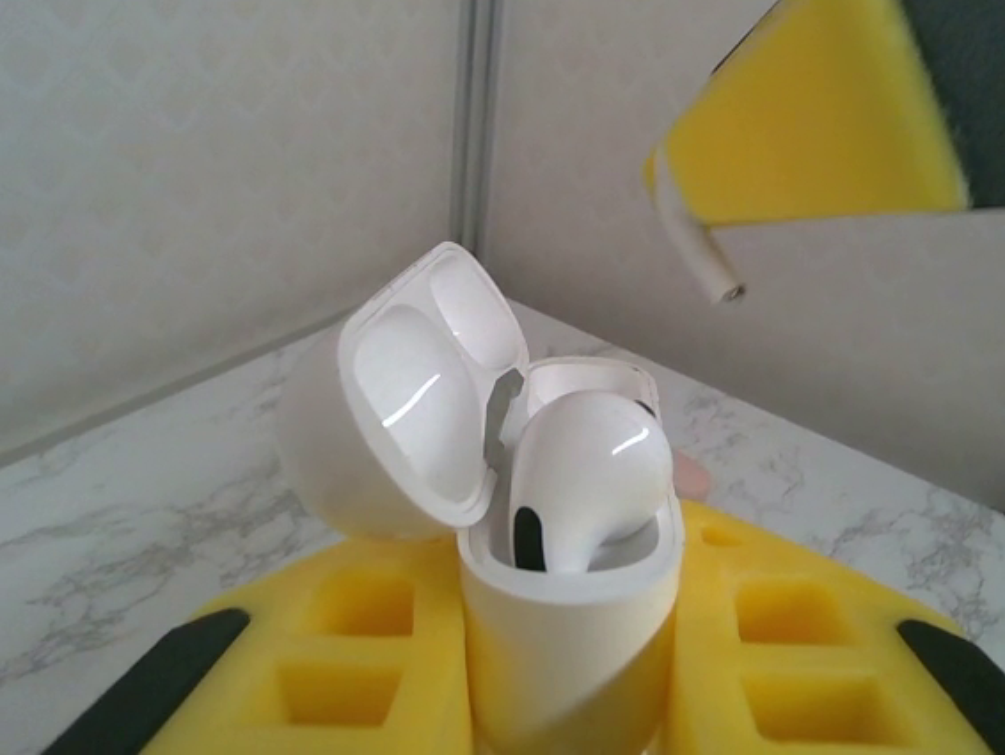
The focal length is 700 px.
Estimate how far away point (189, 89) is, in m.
0.531
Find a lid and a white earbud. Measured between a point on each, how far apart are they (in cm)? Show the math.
Lid: pixel (387, 404), depth ≈ 5.9 cm
White earbud: pixel (593, 452), depth ≈ 6.2 cm
Offset in the image plane ≈ 1.8 cm
Depth offset = 6.2 − 5.9 = 0.3 cm
Total distance = √(offset in the image plane² + depth offset²) = √(1.8² + 0.3²) = 1.8 cm
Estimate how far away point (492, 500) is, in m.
0.068
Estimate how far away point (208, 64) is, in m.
0.538
